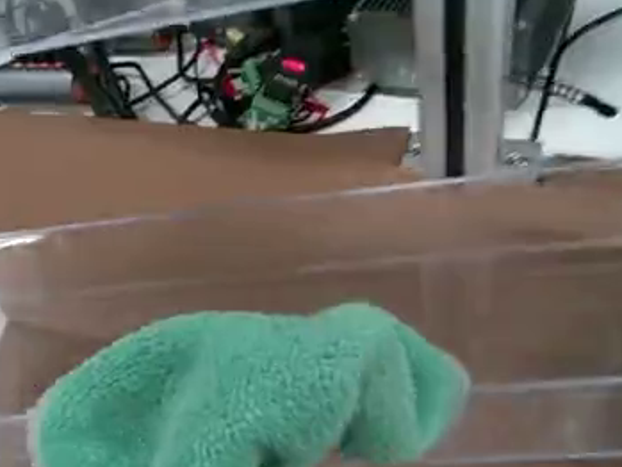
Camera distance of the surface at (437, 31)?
34.2 cm
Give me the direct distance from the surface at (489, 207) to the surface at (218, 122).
21.4 cm
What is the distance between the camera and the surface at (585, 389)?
26.5 cm
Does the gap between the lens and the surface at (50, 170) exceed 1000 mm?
no
